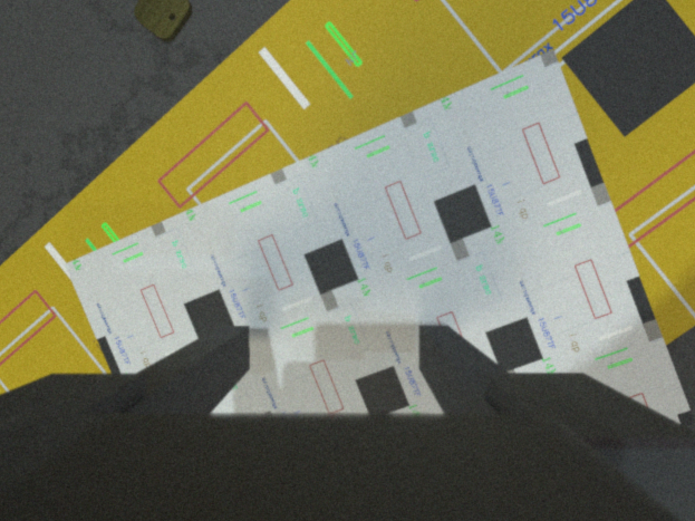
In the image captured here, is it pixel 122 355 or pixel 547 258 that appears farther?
pixel 122 355

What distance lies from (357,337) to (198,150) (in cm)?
13.9

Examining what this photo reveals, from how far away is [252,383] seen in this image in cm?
16.1

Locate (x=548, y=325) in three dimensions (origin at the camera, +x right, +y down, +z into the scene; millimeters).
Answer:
(108, 35, 147)

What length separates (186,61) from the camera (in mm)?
158

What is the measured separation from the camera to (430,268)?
0.151 m

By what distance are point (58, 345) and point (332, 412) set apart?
17.1 centimetres

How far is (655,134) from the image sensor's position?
13.9 cm

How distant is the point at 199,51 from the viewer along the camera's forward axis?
157 mm

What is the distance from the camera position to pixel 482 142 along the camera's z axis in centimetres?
14.5

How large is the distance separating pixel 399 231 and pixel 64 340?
0.694 feet

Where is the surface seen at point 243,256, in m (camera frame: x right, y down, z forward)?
(-0.059, -0.002, 0.158)

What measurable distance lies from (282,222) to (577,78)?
0.171 metres

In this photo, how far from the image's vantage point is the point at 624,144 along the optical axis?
140 mm

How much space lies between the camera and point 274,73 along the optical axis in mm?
152

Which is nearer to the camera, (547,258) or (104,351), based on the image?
(547,258)
